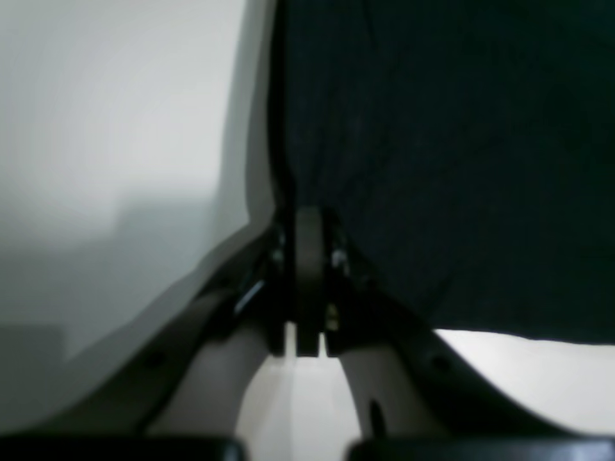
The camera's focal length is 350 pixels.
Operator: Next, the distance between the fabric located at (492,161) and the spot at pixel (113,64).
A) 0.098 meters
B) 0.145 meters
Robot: B) 0.145 meters
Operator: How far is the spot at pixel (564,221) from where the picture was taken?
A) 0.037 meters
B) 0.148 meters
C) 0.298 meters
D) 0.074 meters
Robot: B) 0.148 meters
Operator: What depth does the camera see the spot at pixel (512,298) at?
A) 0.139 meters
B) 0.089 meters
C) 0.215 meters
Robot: A) 0.139 meters
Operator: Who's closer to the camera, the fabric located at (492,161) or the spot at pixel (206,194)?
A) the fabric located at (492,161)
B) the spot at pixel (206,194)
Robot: B) the spot at pixel (206,194)
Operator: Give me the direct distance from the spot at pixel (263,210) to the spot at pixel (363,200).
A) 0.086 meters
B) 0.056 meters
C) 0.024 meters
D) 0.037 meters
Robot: D) 0.037 meters
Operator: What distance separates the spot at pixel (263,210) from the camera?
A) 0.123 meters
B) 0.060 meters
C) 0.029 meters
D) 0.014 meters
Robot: A) 0.123 meters
